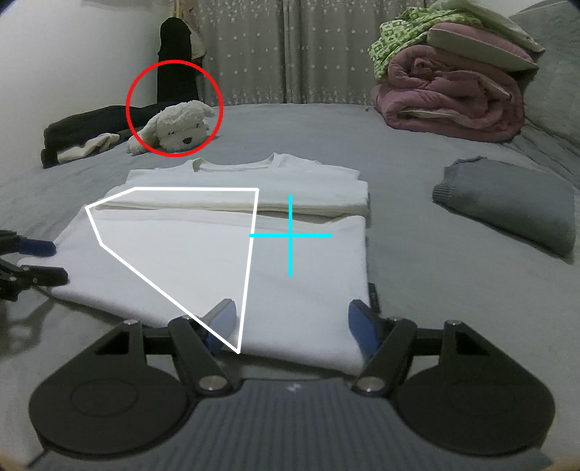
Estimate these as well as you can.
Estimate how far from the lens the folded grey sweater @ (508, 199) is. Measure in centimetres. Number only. 23.4
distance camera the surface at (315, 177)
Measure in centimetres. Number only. 33.3
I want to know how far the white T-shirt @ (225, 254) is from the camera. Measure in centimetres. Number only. 20.3
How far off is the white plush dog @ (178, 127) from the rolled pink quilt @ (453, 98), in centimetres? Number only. 79.0
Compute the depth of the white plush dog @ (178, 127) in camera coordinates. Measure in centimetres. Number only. 53.9
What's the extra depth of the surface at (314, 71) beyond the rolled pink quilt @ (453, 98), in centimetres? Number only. 128.9
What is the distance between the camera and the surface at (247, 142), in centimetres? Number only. 57.4
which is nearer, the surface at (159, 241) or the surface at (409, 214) surface at (159, 241)
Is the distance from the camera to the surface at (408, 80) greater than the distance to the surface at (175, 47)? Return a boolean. False
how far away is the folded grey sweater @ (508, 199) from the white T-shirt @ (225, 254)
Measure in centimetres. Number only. 30.4
